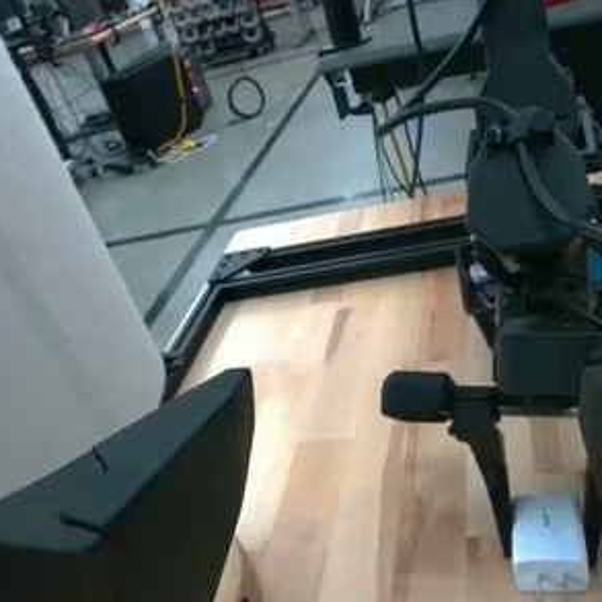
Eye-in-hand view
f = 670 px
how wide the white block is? 3.7 cm
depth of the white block 35.2 cm
